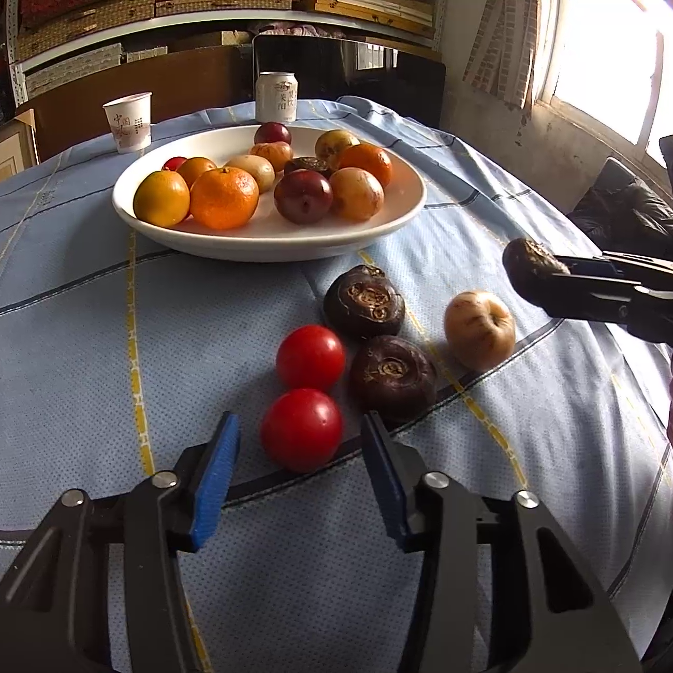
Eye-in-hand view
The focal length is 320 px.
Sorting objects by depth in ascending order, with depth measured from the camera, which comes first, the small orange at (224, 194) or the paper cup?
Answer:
the small orange
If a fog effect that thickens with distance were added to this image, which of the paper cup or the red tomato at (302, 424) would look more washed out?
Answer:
the paper cup
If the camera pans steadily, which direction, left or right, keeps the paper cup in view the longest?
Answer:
left
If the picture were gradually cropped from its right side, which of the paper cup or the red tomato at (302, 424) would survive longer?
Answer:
the paper cup
